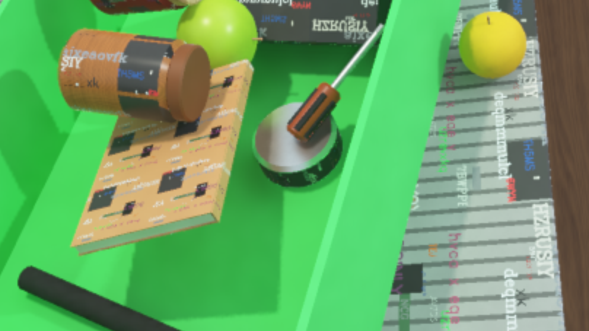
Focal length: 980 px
Prompt: Let me know the depth of the box seen at (311, 5). (Unit: centimetres) Answer in a sentence.
Response: Looking through the camera, the box seen at (311, 5) is about 97.9 cm away.

Prompt: Report the depth value at the spot at pixel (28, 318). (Unit: centimetres) Answer in a sentence.
Response: The camera sees the spot at pixel (28, 318) at a depth of 94.4 cm.

Prompt: Judge whether the spot at pixel (220, 69) lies more than 50 cm away from the camera. (Y/N)
Response: Y

Prompt: Which one's further back, the spot at pixel (392, 258) or the spot at pixel (47, 111)? Answer in a sentence.
Response: Of the pair the spot at pixel (392, 258) and the spot at pixel (47, 111), the one farther out is the spot at pixel (47, 111).

